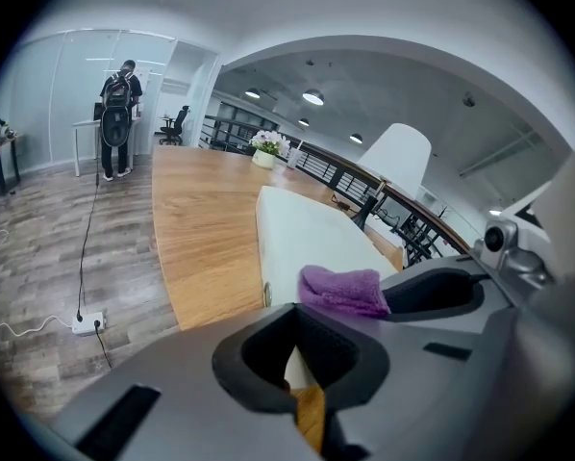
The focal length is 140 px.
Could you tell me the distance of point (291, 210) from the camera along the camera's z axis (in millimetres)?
251

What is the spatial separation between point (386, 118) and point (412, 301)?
502.9cm

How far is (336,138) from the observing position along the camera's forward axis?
4.781 m

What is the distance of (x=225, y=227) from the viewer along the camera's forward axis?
234mm

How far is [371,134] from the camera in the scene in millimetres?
3728

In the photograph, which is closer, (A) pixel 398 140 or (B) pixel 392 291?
(B) pixel 392 291

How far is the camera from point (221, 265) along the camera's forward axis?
173 millimetres

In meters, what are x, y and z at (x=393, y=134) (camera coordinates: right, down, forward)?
(0.292, -0.268, 0.301)

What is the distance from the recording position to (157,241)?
158 millimetres

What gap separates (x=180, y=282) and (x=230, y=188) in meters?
0.292

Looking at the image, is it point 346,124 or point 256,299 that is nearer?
point 256,299

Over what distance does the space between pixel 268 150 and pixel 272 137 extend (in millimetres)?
73

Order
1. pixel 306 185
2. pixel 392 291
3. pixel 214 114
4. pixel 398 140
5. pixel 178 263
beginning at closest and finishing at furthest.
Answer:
1. pixel 392 291
2. pixel 178 263
3. pixel 398 140
4. pixel 306 185
5. pixel 214 114

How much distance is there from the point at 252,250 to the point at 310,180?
78.5cm

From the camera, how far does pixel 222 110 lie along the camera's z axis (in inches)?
159.53

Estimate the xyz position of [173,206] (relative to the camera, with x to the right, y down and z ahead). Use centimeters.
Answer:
(-20.7, -4.4, 22.3)

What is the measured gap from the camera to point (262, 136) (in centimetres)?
62.5
